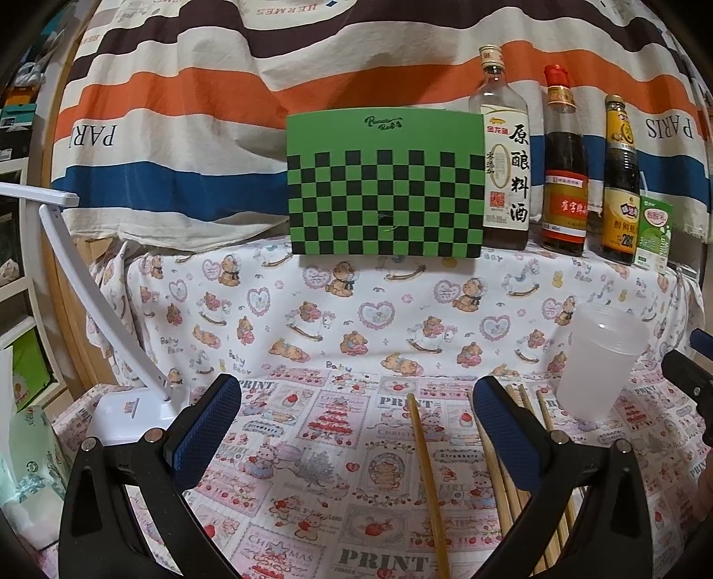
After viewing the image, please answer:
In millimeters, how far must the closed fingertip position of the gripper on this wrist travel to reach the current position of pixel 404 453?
120

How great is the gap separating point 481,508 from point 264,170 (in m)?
0.391

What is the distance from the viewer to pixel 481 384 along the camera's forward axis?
9.9 cm

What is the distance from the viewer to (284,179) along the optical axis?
30.6 cm

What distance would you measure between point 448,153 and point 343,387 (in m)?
0.251

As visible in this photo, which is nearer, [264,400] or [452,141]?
[452,141]

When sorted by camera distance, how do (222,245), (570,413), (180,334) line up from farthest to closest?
(180,334), (222,245), (570,413)

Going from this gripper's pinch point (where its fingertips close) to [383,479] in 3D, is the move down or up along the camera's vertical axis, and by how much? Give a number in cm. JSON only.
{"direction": "down", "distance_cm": 10.1}

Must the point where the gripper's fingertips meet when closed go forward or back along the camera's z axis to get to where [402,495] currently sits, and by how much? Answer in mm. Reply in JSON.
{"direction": "forward", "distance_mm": 26}

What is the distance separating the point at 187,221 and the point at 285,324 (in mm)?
175

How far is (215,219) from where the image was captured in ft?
0.996

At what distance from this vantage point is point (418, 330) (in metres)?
0.281

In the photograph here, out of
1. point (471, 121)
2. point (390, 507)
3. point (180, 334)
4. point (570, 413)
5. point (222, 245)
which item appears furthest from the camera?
point (180, 334)

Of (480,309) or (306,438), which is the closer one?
(306,438)

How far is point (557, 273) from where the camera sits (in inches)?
9.30

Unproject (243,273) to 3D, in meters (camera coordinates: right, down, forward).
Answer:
(-0.124, -0.027, 0.284)

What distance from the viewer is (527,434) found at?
0.207ft

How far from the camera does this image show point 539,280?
24.5 centimetres

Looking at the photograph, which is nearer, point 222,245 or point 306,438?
point 306,438

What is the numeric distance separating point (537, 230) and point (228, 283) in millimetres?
392

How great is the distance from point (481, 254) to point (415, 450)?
0.587 ft

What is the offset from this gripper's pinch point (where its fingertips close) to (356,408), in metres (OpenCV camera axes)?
(0.001, 0.074, 0.122)

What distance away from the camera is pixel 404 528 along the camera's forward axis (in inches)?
5.07

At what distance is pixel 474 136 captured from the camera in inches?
7.30

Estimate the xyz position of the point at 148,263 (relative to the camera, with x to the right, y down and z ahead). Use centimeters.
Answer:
(-29.0, -4.7, 30.2)

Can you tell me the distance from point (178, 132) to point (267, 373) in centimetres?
32.1

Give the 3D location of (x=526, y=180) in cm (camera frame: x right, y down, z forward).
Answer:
(18.6, -12.7, 23.5)
